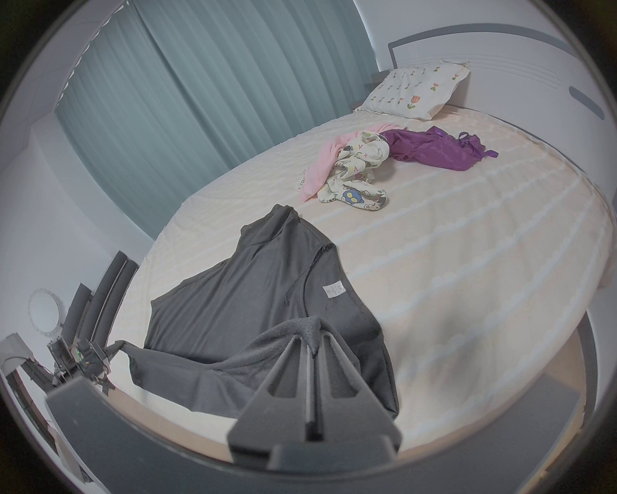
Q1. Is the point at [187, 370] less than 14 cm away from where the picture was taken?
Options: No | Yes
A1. No

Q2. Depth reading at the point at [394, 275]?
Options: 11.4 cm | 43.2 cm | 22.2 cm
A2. 22.2 cm

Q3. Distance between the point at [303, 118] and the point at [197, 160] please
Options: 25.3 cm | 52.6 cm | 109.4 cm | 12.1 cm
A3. 109.4 cm

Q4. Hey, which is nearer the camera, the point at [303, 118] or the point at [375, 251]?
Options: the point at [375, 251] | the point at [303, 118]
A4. the point at [375, 251]

